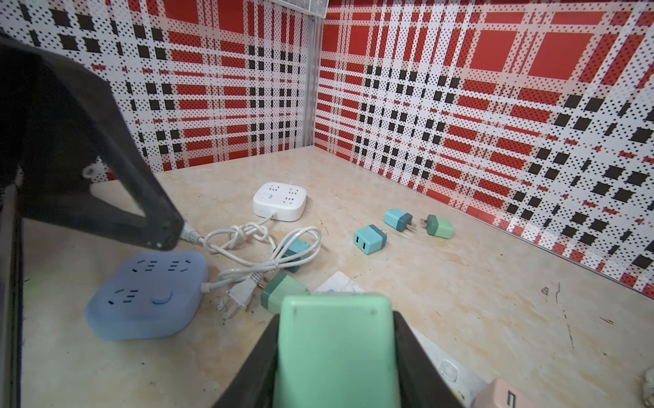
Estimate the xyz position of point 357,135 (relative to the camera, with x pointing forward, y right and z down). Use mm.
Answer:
(800, 93, -207)

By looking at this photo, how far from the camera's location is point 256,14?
0.622m

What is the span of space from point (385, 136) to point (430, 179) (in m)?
0.188

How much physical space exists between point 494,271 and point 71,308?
0.602 m

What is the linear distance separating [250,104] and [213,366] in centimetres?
66.4

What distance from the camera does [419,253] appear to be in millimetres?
422

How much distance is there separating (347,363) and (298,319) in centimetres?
2.0

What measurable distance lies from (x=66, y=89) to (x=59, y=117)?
1.2cm

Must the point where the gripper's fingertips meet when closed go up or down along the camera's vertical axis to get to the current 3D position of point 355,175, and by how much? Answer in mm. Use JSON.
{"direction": "up", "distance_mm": 115}

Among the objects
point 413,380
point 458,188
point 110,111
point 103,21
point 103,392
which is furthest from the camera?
point 458,188

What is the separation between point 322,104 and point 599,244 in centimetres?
82.0

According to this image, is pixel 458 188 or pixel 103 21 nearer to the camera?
pixel 103 21

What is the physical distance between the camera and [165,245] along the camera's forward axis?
0.096 metres

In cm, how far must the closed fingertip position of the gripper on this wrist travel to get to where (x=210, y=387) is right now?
20.1

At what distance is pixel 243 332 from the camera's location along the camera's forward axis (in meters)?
0.260

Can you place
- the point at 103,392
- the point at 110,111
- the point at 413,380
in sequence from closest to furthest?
the point at 413,380 < the point at 110,111 < the point at 103,392

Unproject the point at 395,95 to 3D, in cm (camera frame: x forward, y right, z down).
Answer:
(67.3, 19.0, -28.4)

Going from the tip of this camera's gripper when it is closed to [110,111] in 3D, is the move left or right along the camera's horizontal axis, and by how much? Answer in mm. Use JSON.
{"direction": "left", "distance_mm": 94}

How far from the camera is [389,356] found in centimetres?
7.4

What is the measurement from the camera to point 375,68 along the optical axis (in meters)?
0.687

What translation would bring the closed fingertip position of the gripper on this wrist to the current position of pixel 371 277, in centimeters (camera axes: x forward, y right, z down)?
(26.2, 6.3, 6.5)

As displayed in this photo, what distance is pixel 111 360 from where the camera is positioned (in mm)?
221

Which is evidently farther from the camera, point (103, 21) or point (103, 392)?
point (103, 21)

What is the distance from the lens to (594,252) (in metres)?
0.489

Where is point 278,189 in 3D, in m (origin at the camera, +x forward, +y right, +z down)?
(0.491, -0.113, -0.019)

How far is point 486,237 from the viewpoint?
499mm
